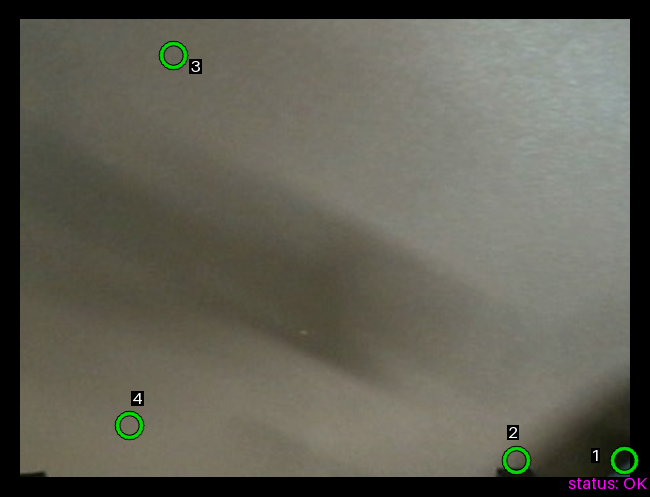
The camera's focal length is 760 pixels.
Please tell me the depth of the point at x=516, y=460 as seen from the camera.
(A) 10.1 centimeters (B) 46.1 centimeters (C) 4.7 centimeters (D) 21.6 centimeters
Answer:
D
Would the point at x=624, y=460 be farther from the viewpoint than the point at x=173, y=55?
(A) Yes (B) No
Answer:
A
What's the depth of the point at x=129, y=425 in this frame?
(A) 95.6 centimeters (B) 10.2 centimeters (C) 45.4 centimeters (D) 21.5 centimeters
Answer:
D
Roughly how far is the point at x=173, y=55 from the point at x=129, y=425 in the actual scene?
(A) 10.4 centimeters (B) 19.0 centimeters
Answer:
A
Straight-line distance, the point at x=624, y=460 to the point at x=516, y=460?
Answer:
3.1 centimeters
